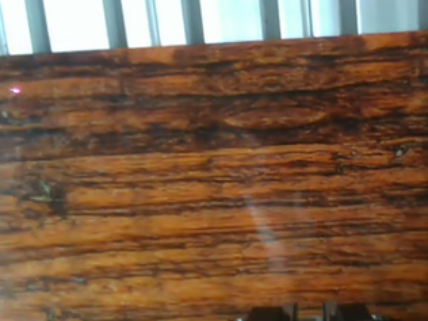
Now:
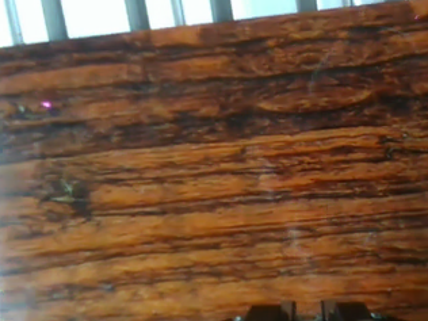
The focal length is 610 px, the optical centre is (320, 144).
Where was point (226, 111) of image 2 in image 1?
[195, 125]
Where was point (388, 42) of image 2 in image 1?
[342, 71]
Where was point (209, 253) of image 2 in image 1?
[174, 252]
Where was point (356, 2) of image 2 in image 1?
[316, 34]
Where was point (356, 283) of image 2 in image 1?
[307, 282]
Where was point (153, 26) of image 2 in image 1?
[131, 45]
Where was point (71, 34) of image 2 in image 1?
[54, 48]
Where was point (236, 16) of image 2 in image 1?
[207, 41]
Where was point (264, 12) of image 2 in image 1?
[233, 39]
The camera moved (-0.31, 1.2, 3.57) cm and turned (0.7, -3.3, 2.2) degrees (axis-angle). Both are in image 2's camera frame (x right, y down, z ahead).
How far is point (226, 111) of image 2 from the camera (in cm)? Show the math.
In image 1: (195, 125)
Lens distortion: small
With the camera's turn undone = (195, 125) rotated by (-0.7, 3.3, -2.2) degrees = (231, 137)
Disparity in y = 137 − 111 = 26 px
Pixels from centre = 137 − 144 = -7 px
Depth = (focal length × move down − pixels from centre × move ahead) ÷ disparity = (610 × 1.2 − (-7) × 3.57) ÷ 26 = (732 − (-24.99)) ÷ 26 = 756.99 ÷ 26 = 29.1 cm
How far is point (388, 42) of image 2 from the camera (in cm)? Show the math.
In image 1: (342, 71)
Lens distortion: small
With the camera's turn undone = (342, 71) rotated by (-0.7, 3.3, -2.2) degrees = (375, 77)
Disparity in y = 77 − 42 = 35 px
Pixels from centre = 77 − 144 = -67 px
Depth = (focal length × move down − pixels from centre × move ahead) ÷ disparity = (610 × 1.2 − (-67) × 3.57) ÷ 35 = (732 − (-239.19)) ÷ 35 = 971.19 ÷ 35 = 27.7 cm
